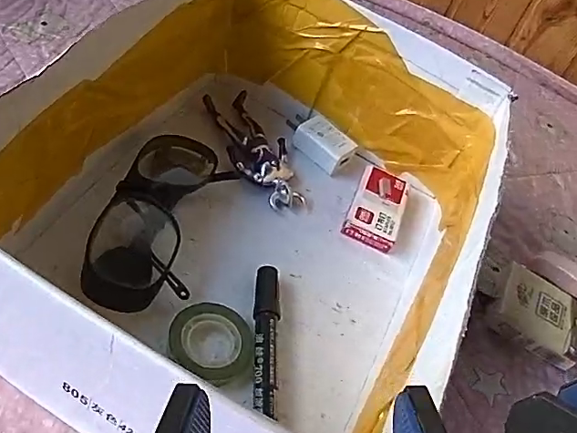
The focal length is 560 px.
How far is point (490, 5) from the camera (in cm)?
64.2
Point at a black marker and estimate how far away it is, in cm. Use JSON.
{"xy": [267, 338], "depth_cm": 31.6}
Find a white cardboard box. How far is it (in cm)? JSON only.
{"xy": [46, 311], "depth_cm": 18.4}
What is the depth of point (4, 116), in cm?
23.1
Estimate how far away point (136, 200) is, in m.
0.338
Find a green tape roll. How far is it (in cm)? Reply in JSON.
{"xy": [208, 341], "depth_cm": 31.3}
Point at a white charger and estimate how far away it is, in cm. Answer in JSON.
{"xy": [319, 146], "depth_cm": 42.6}
